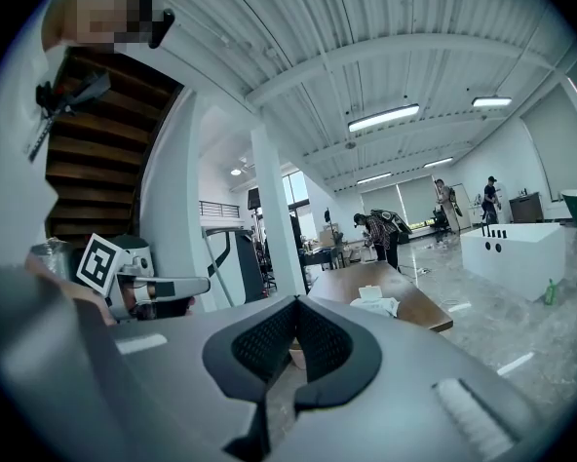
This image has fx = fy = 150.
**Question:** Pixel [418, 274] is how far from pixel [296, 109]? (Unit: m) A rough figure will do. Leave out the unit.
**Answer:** 3.5

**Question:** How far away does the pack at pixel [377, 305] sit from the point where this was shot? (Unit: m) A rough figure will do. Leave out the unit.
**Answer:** 0.5

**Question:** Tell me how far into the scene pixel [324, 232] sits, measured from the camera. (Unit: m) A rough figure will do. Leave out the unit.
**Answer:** 5.9

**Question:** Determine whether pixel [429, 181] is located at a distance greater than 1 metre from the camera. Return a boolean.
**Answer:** true

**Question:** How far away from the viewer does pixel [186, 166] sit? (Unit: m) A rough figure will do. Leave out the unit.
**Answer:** 0.9

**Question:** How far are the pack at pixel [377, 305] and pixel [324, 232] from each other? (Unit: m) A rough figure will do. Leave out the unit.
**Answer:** 5.6

